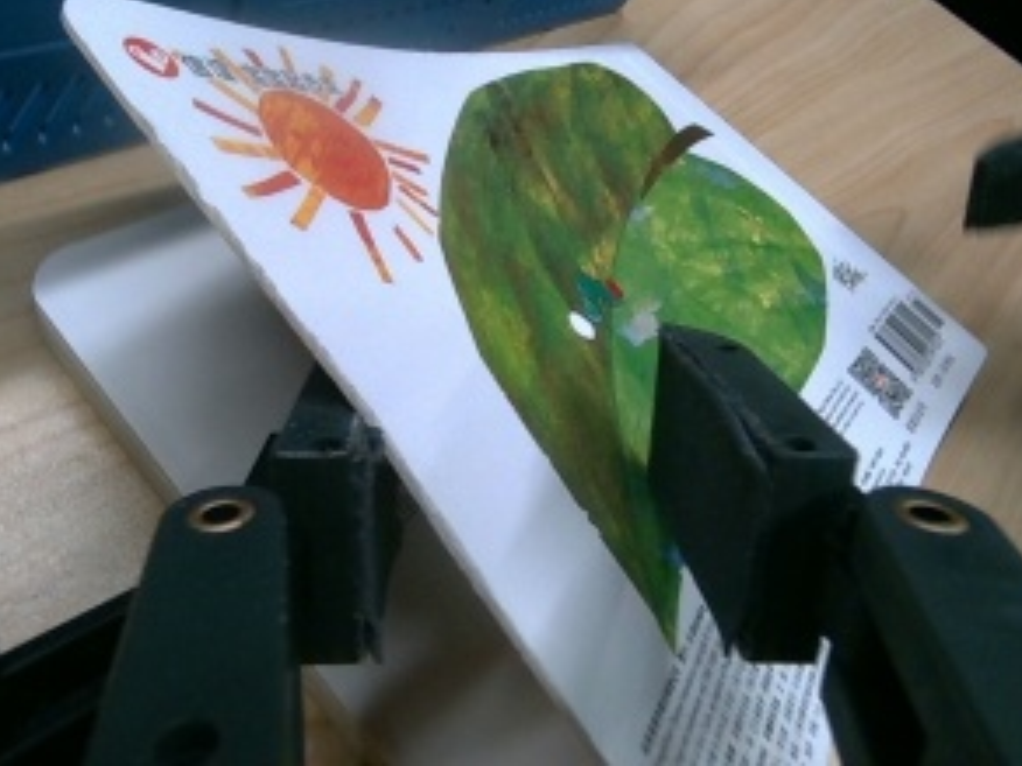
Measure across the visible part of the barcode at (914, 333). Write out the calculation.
Physical span: about 1.7 cm
Edge pixels: (889, 307), (933, 352)
Span in pixels = sqrt((933 - 889)^2 + (352 - 307)^2) = 63 px
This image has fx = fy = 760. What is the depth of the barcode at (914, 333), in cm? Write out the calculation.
Depth = focal length * physical span / span in pixels = 760 * 1.7 / 63 = 20.5 cm
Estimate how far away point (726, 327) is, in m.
0.152
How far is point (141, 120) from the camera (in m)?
0.083
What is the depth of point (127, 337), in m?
0.129
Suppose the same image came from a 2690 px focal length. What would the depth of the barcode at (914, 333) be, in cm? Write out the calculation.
Depth = focal length * physical span / span in pixels = 2690 * 1.7 / 63 = 72.6 cm
